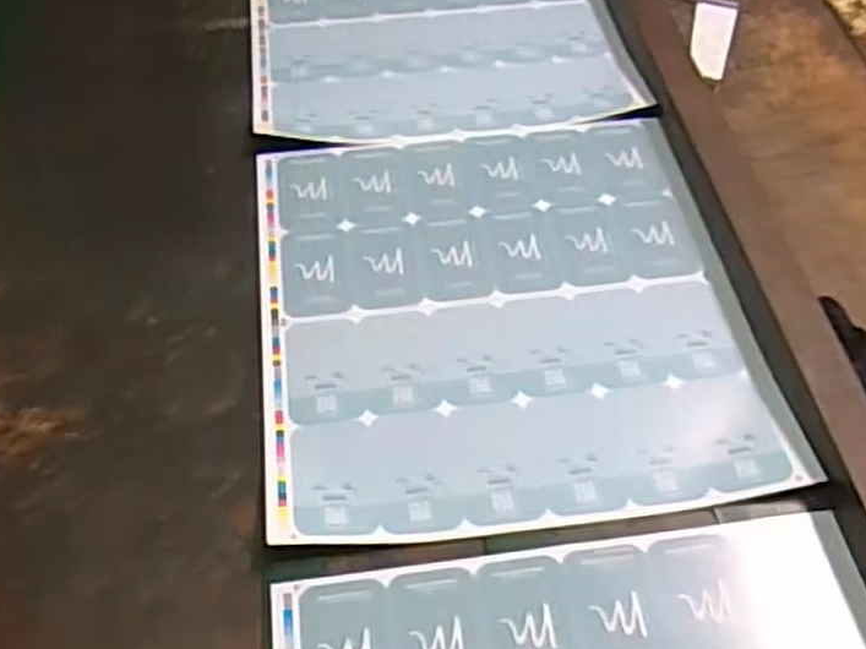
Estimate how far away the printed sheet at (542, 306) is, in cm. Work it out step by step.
Endpoints: (265, 473), (825, 477)
Physical span ≈ 42.7 cm
Span in the image = √((825 - 265)² + (477 - 473)²) = 560 px
Focal length ≈ 950 px
Depth = focal length × physical span / span in the image = 950 × 42.7 / 560 = 72.4 cm
